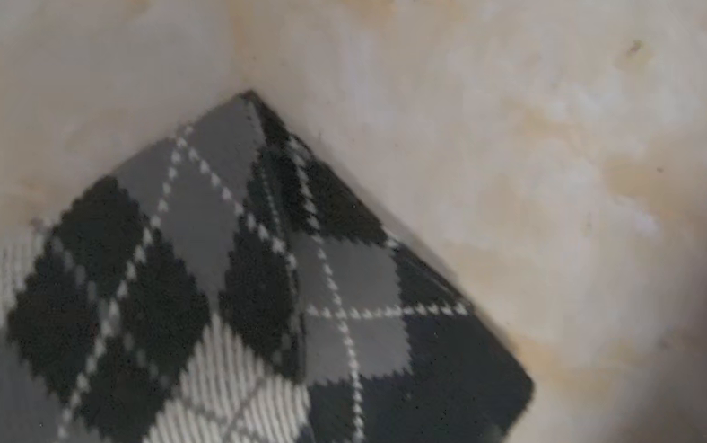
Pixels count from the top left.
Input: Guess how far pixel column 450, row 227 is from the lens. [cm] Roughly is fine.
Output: 15 cm
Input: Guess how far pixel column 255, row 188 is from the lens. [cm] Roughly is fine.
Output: 13 cm
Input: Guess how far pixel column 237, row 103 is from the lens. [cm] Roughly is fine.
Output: 12 cm
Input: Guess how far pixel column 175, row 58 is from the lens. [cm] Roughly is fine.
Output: 12 cm
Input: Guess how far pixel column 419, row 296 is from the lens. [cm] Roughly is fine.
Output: 15 cm
